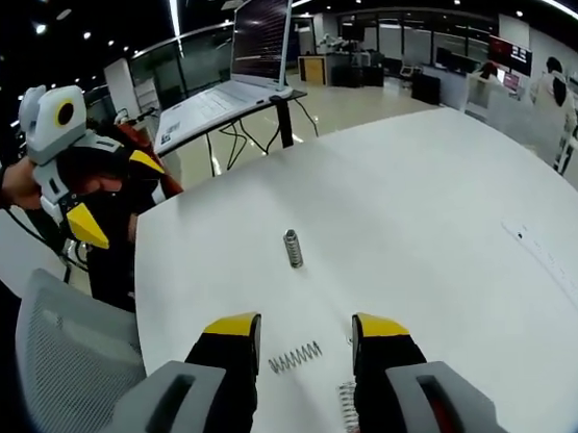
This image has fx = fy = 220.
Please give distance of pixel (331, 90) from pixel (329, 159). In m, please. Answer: ~4.472 metres
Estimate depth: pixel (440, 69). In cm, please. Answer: ~272.0 centimetres
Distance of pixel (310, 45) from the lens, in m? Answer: ~4.291 metres
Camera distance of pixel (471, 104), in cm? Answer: ~134.9 centimetres
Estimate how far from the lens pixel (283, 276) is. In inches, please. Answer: ~10.3 inches
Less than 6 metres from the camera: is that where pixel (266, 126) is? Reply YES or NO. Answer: YES
